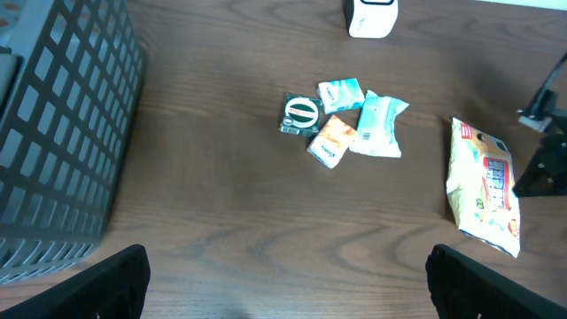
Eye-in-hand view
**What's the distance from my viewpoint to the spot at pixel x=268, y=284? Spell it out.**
Forty-one centimetres.

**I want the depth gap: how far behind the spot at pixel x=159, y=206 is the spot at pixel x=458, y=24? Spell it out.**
Twenty-two centimetres.

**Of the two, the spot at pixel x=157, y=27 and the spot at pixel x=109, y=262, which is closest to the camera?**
The spot at pixel x=109, y=262.

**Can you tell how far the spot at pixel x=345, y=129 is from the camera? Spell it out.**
Forty-eight centimetres.

